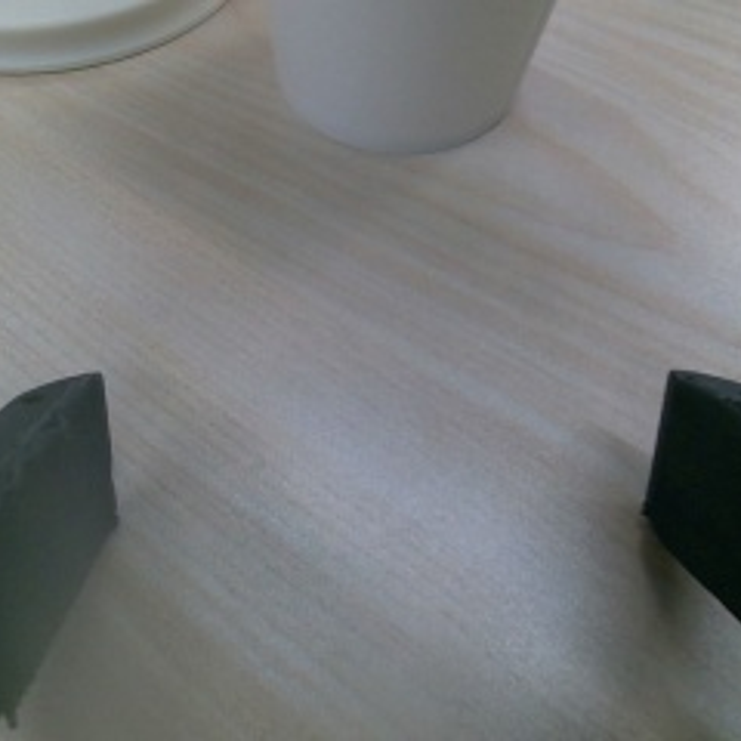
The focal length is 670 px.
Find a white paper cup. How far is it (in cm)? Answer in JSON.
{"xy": [399, 69], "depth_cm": 12.2}
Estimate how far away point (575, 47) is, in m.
0.156
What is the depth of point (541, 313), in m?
0.121
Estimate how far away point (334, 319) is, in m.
0.120
